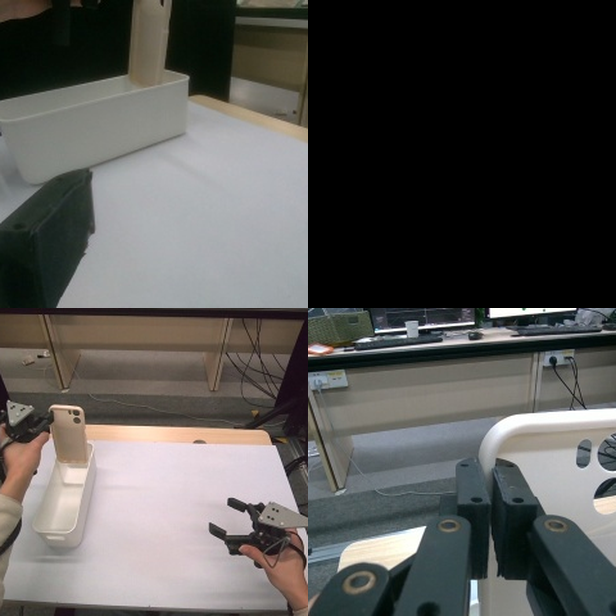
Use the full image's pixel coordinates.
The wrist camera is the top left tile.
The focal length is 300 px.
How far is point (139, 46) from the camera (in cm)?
46.0
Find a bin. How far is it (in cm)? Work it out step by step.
Location: (95, 124)
Opposite edges: (6, 144), (186, 107)
Apparent span = sqrt((186 - 6)^2 + (144 - 107)^2) = 184 px
Physical span ≈ 25.9 cm
Depth = focal length * physical span / apparent span = 300 * 25.9 / 184 = 42.2 cm
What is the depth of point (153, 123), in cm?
45.8
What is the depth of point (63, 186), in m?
0.085
